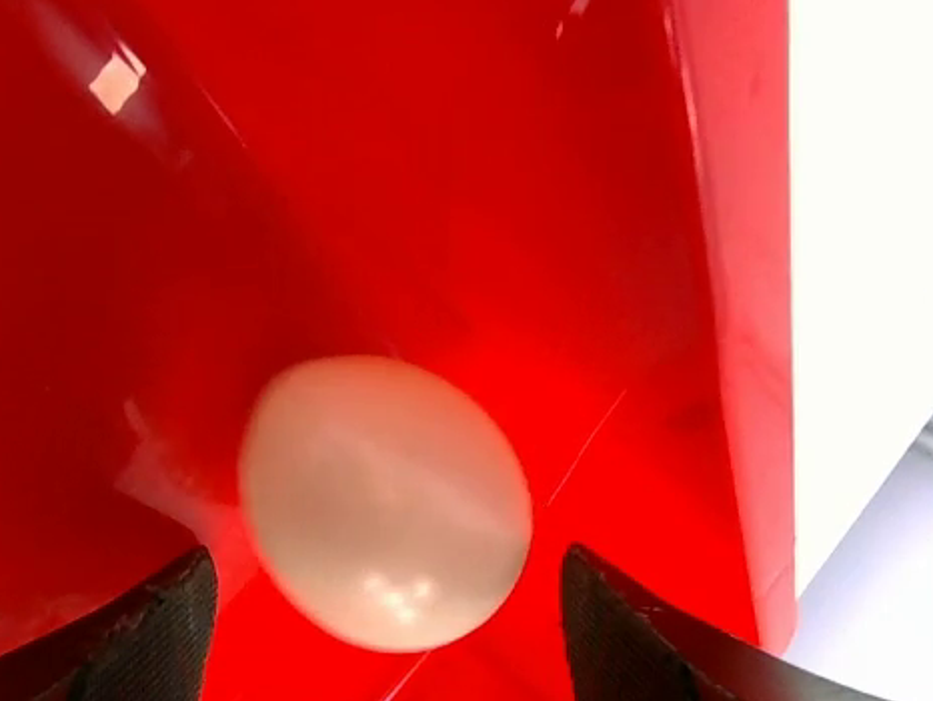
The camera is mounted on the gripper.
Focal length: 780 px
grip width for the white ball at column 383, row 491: 52 millimeters
